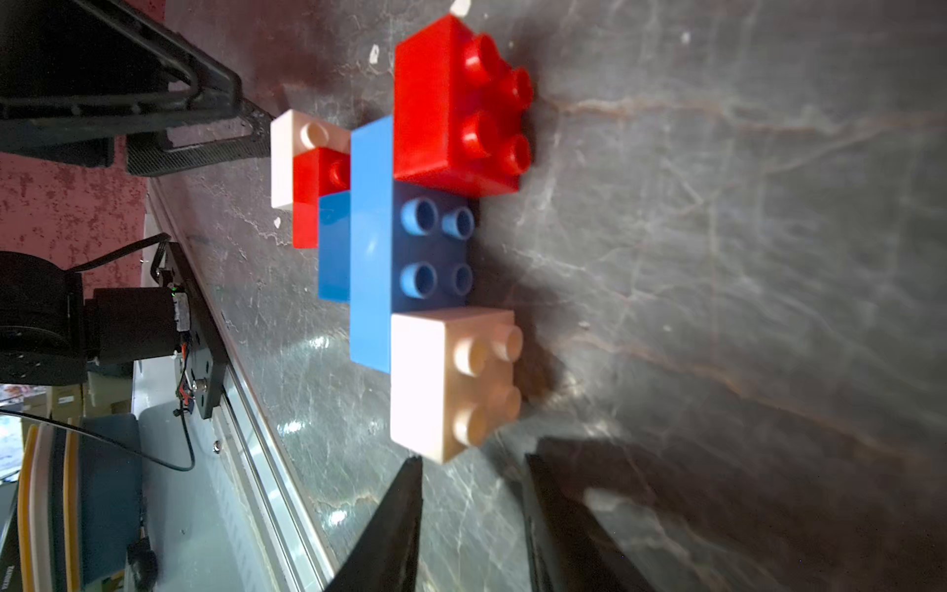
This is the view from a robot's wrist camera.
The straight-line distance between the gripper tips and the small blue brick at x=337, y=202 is 8.9 centimeters.
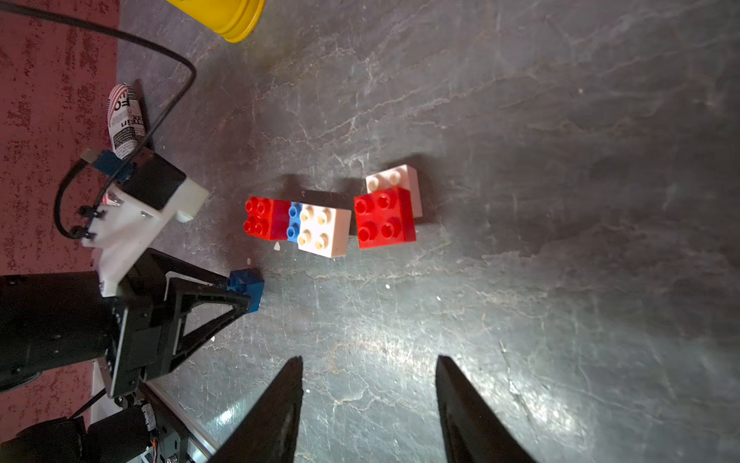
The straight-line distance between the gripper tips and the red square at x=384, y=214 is 8.5 centimeters.
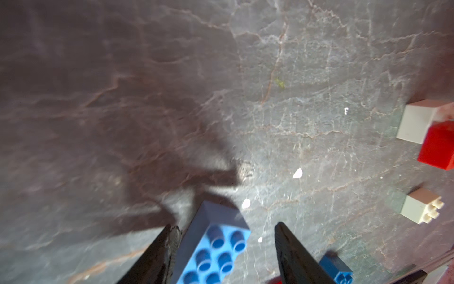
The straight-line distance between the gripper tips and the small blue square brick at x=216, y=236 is 0.8 centimeters.
